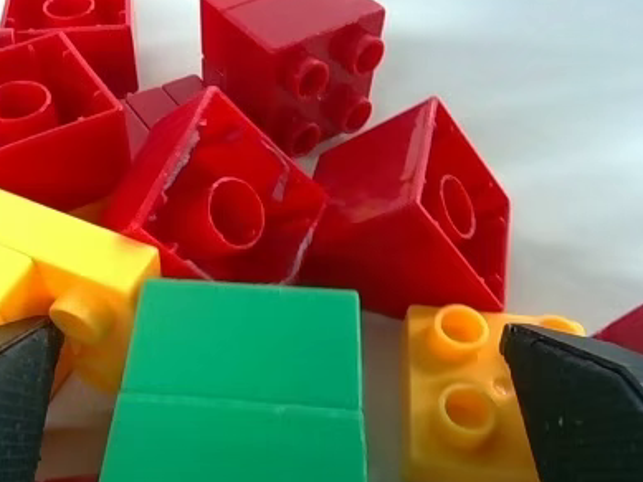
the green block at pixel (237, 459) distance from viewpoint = 78 millimetres
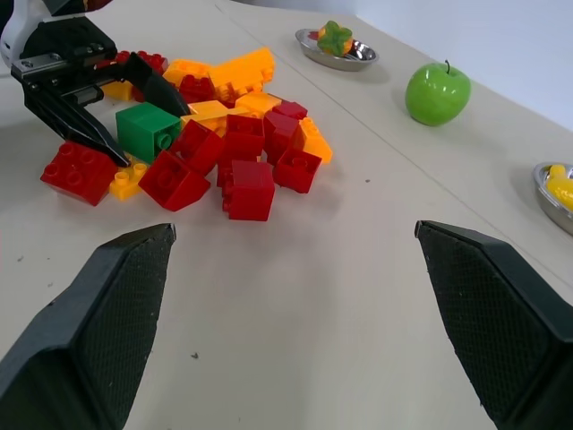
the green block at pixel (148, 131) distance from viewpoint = 252 millimetres
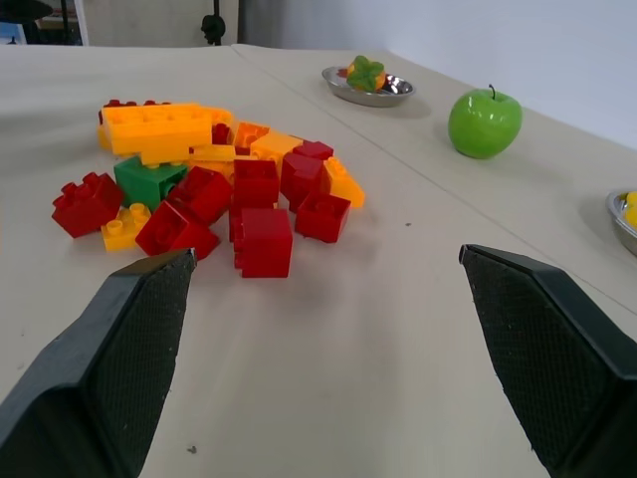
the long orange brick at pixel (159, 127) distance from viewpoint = 254 millimetres
